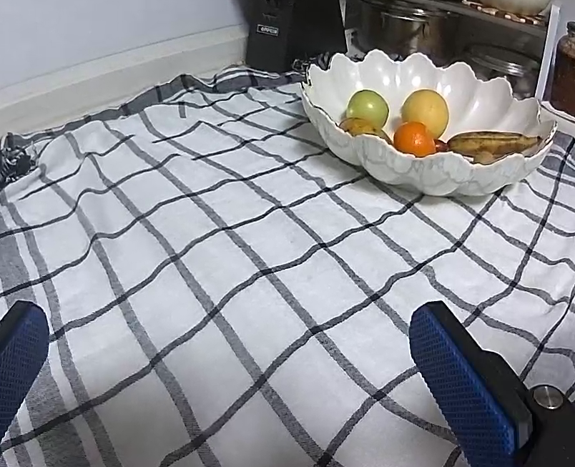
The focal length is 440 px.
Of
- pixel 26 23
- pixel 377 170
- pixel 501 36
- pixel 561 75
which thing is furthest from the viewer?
pixel 501 36

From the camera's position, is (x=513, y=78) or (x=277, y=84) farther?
(x=513, y=78)

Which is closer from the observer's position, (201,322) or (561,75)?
(201,322)

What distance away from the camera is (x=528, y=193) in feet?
1.375

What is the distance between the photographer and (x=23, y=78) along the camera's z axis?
45.8cm

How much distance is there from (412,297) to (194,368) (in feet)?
0.522

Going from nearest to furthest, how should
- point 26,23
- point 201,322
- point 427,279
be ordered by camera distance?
1. point 201,322
2. point 427,279
3. point 26,23

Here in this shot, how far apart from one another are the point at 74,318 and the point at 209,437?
12.8 centimetres

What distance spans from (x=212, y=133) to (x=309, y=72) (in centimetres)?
13.0

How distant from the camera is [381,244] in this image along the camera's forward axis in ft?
1.156

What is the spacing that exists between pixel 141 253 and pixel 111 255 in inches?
0.92

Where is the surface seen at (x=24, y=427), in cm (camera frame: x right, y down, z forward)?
(-14.6, 11.9, 20.5)

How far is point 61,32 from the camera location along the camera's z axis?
0.465m

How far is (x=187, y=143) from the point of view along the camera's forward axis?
0.464m

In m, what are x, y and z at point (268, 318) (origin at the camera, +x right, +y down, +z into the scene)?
(-0.012, 0.057, 0.291)

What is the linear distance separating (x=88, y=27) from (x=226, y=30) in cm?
23.8

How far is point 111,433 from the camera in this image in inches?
8.44

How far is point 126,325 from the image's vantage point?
0.276 metres

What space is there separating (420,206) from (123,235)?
0.264 m

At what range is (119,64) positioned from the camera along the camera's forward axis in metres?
0.539

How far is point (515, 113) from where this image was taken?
470 mm

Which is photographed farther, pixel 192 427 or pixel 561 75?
pixel 561 75

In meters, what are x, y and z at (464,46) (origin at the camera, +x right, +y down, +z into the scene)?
(0.330, -0.323, 0.697)
